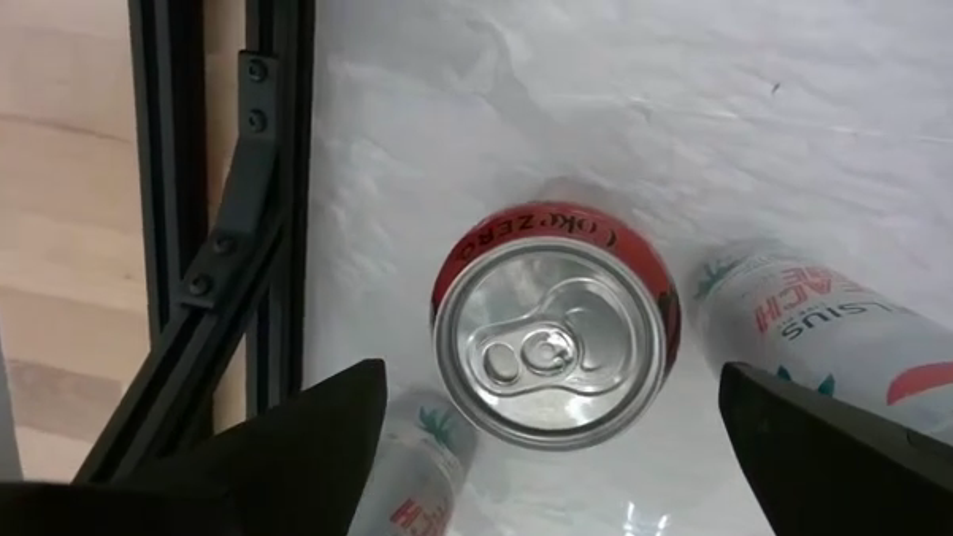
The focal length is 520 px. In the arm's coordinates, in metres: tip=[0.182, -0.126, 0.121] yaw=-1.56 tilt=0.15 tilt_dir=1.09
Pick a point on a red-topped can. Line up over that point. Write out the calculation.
Red-topped can: at (555, 322)
Where the gripper would land: (554, 364)
Offset right in the picture: about 0.000 m
Offset up in the picture: about 0.010 m
Picture right, in the arm's axes = (cos(yaw), sin(yaw)) = (cos(-1.56), sin(-1.56)) = (0.011, -1.000)
Picture up, in the arm's axes = (-sin(yaw), cos(yaw)) = (1.000, 0.011)
Move = offset right * picture right + offset up * picture up = 0.000 * (0.011, -1.000) + 0.010 * (1.000, 0.011) = (0.010, 0.000) m
Target = tip + move = (0.182, -0.126) + (0.010, 0.000) = (0.192, -0.126) m
Length of the move = sqrt(0.010^2 + 0.000^2) = 0.010 m
Lined up to begin with (within 0.02 m)? 0.010 < 0.02, so yes
